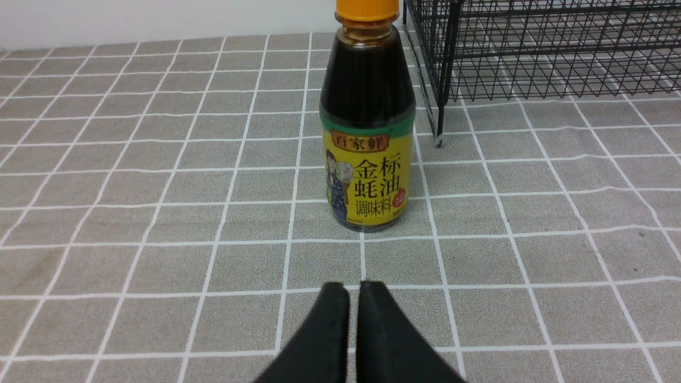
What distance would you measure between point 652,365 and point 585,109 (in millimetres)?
241

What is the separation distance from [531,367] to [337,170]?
14.9cm

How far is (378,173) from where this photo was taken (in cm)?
28.0

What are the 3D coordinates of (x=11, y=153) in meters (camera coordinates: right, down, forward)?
(-0.265, -0.035, 0.386)

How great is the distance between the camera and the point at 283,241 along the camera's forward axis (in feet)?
1.020

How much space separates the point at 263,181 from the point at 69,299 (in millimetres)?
144

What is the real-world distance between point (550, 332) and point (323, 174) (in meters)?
0.185

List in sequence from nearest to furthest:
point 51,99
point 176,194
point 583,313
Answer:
1. point 583,313
2. point 176,194
3. point 51,99

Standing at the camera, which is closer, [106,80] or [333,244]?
[333,244]

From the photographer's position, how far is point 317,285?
0.285 metres

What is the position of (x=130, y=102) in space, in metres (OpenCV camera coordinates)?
(-0.193, -0.086, 0.440)

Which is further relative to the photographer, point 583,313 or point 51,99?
point 51,99

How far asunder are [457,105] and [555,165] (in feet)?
0.339

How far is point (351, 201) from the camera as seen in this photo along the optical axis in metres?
0.299

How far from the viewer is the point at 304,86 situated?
0.457 meters

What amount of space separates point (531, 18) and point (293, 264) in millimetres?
433

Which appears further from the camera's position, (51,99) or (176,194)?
(51,99)

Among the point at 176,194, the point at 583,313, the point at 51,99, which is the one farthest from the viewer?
the point at 51,99

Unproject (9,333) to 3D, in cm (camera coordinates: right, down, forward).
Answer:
(-18.3, 7.5, 26.4)

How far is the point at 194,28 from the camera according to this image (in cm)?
53.1

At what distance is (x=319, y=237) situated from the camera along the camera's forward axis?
0.313m

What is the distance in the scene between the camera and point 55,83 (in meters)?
0.470

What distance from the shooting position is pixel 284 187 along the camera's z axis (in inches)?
13.81
